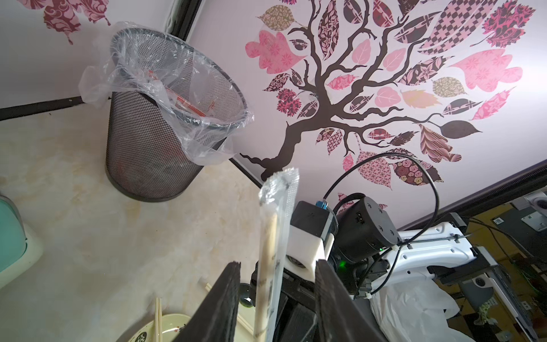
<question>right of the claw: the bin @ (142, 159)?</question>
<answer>no</answer>
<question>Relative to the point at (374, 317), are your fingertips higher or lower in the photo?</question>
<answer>higher</answer>
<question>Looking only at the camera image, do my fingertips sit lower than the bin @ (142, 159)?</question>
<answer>yes</answer>
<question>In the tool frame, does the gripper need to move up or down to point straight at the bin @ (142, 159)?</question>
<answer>down</answer>
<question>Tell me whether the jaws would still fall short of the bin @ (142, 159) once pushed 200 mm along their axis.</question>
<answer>yes</answer>
